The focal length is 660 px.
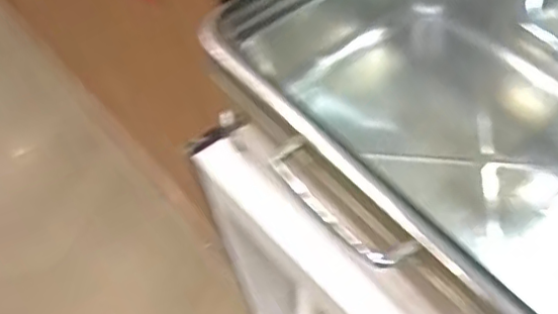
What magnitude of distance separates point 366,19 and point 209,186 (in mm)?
303

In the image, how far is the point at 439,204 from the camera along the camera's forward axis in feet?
2.347

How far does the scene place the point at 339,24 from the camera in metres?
0.837

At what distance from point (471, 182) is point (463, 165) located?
0.025 meters

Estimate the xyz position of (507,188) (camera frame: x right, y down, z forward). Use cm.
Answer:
(26.6, 3.6, 73.4)

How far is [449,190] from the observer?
71.3 centimetres

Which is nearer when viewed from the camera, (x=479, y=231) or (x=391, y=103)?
(x=479, y=231)

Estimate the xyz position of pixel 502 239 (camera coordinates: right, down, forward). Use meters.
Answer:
(0.244, 0.090, 0.685)

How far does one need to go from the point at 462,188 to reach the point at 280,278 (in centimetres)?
45.6

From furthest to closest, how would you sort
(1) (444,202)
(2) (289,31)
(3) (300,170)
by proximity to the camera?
(2) (289,31), (1) (444,202), (3) (300,170)

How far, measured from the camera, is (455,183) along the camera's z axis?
0.711 metres

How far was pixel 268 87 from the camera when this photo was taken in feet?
2.591

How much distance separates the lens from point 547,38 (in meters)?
0.688

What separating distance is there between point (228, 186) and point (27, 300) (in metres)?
0.965

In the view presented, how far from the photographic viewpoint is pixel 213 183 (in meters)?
0.898

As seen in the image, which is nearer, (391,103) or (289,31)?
(289,31)

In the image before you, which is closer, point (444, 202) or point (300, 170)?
point (300, 170)

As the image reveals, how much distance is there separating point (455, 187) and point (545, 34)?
0.628 feet

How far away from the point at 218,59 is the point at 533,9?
0.339 m

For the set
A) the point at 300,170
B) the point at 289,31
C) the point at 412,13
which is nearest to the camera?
the point at 300,170

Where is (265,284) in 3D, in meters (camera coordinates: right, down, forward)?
(-0.022, 0.217, 1.117)

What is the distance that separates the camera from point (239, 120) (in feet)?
2.722

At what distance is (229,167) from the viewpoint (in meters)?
0.873
